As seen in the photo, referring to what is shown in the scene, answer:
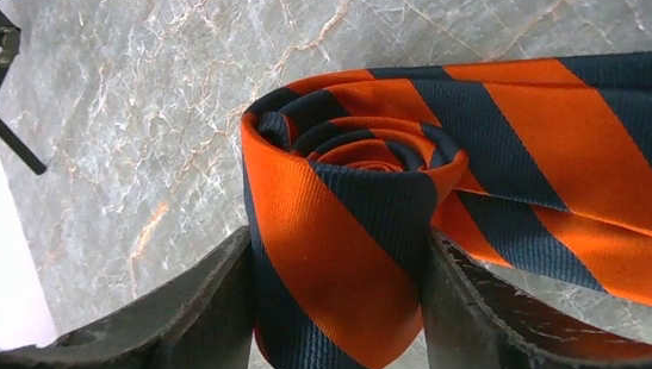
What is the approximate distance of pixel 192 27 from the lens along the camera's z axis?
0.246m

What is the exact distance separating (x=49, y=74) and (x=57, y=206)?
111 mm

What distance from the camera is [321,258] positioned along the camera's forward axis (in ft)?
0.390

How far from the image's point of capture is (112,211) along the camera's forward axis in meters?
0.355

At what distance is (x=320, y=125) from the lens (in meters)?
0.149

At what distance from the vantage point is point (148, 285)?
1.120 feet

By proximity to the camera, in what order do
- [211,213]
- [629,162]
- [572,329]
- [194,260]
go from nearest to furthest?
1. [572,329]
2. [629,162]
3. [211,213]
4. [194,260]

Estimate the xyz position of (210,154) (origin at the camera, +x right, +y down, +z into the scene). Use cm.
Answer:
(-5.8, -1.5, 26.0)

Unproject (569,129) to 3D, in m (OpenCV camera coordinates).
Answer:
(0.062, -0.014, 0.128)

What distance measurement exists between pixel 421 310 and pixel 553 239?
0.138ft

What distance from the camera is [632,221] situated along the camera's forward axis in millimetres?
124

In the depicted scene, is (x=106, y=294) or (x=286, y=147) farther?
(x=106, y=294)

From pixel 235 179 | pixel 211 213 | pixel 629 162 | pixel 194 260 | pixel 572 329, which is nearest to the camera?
pixel 572 329

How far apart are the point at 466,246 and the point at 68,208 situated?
13.85 inches

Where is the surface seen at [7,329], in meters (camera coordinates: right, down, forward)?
(-0.327, 0.149, 0.540)

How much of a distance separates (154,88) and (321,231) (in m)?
0.201

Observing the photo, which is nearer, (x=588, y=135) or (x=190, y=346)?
(x=190, y=346)

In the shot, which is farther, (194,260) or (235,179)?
(194,260)

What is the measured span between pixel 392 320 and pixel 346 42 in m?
0.102

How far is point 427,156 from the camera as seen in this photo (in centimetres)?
14.0

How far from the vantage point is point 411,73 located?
0.530ft

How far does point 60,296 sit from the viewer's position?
0.475 m

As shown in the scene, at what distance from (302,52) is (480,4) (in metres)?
0.076
